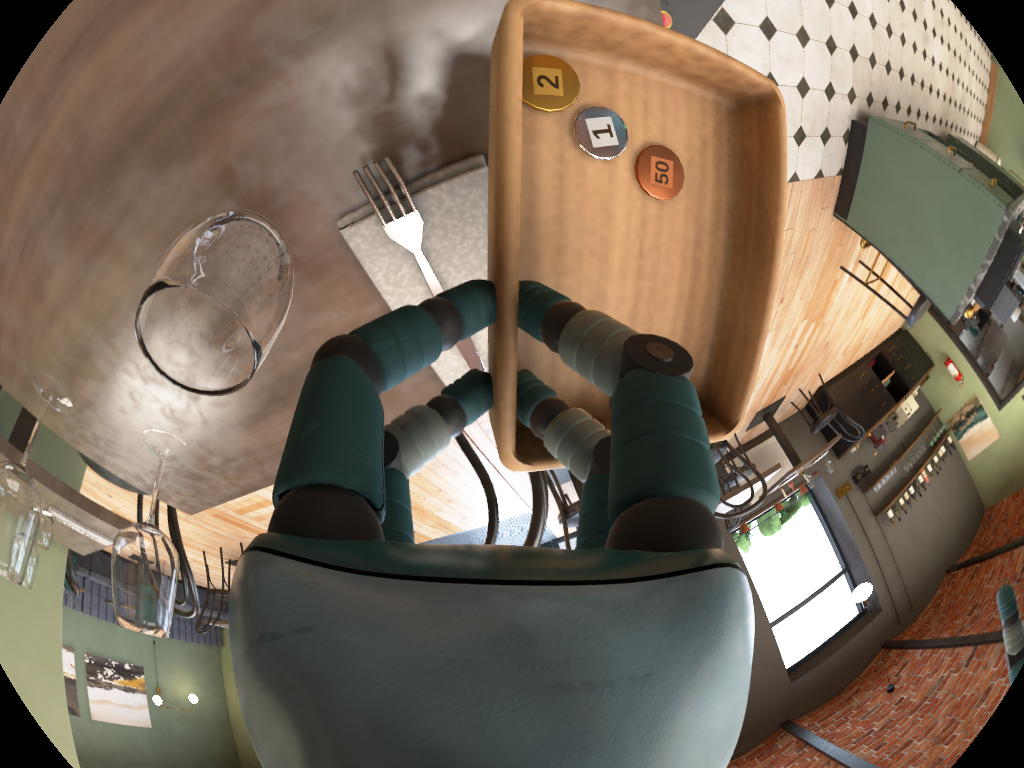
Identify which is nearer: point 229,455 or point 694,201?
point 694,201

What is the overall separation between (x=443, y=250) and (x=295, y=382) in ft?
0.602

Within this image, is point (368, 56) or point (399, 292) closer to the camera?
point (368, 56)

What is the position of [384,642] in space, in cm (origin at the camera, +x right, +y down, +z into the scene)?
(-1.2, 2.5, 2.6)

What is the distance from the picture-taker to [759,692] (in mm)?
1997

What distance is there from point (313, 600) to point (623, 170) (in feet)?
0.497

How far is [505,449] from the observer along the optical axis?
0.123 meters

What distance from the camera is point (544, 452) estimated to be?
134 mm

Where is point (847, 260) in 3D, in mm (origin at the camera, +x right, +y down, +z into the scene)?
(2298, -846, 1516)

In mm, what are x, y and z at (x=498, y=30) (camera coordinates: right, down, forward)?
(-4, -112, 71)

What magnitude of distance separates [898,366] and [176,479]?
6.455m

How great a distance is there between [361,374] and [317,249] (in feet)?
0.604

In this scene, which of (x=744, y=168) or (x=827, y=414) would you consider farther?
(x=827, y=414)

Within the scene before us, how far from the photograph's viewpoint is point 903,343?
9.499 ft

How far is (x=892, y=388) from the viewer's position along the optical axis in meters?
2.920

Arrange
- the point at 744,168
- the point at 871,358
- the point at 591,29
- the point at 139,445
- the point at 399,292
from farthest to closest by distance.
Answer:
the point at 871,358
the point at 139,445
the point at 399,292
the point at 744,168
the point at 591,29

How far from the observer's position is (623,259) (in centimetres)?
13.1

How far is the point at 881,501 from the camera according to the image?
2520 mm

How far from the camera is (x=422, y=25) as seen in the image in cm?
11.2

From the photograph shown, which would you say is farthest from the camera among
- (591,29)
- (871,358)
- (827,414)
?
(871,358)

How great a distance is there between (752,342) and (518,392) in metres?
0.107

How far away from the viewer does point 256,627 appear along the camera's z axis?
25 mm

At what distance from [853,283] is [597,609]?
3.274 metres
